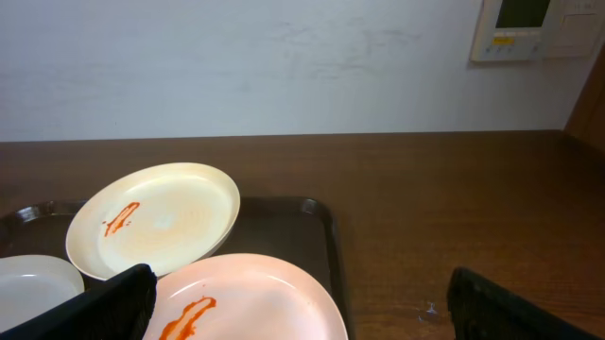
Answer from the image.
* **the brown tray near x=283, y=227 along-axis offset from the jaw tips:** 9.4in
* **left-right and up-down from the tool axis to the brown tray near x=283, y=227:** 0.9in left / 5.9in down
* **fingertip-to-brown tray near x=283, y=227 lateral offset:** 0.9in left
